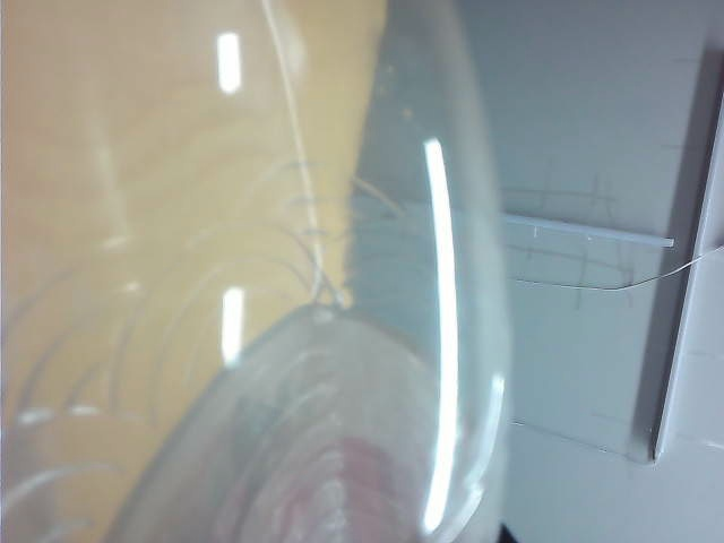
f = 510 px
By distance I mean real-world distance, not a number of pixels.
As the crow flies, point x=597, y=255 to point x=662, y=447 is 1.9 feet.
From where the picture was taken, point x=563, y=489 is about 5.0 feet away.
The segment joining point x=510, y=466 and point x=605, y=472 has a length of 0.9 feet.
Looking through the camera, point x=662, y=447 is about 4.8 feet away.
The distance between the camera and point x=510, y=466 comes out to 5.1 feet.
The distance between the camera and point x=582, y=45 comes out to 5.2 feet.
